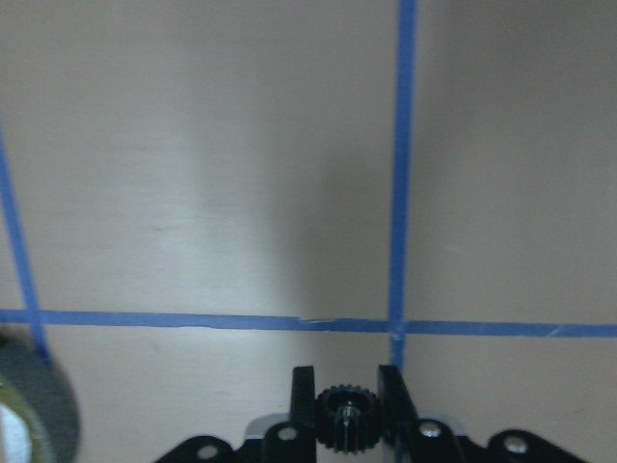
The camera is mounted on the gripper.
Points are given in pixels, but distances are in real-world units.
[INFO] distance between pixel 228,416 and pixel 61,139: 8.3 inches.
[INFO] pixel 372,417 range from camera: 5.6 inches.
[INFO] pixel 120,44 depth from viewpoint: 9.7 inches.
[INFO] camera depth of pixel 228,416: 12.4 inches.
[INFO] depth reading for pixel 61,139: 10.3 inches.
